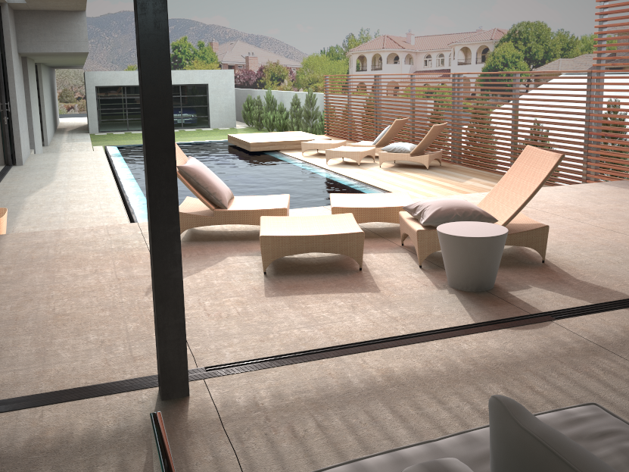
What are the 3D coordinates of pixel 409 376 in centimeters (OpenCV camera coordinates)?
(45, 67, 322)

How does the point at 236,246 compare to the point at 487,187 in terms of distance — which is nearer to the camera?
the point at 236,246

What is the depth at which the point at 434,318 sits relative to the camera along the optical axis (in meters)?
4.01

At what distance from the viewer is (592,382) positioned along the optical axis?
10.2ft

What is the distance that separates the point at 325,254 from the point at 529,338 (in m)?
2.14

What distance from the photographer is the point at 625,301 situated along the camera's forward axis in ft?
13.6

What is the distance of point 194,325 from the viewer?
3.99 m

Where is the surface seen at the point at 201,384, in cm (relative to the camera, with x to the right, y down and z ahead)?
(-53, 69, 319)

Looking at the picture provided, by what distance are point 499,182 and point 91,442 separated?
3.98 meters

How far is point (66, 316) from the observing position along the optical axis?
4.19m

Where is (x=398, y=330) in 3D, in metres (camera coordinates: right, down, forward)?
(0.48, 0.54, 3.84)

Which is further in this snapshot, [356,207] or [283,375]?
[356,207]

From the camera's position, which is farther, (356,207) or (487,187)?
(487,187)

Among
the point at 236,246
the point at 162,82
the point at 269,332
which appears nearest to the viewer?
the point at 162,82

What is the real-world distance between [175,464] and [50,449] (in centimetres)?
53

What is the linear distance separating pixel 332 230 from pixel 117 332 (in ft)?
6.00

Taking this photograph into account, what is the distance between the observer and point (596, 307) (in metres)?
4.05

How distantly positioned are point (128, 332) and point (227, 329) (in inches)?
22.3

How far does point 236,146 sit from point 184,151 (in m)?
1.52

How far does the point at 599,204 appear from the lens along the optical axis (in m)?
7.24

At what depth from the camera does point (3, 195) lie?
33.9 feet

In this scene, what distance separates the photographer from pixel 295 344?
368cm

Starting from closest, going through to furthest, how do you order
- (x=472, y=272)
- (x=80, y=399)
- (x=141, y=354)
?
(x=80, y=399) < (x=141, y=354) < (x=472, y=272)
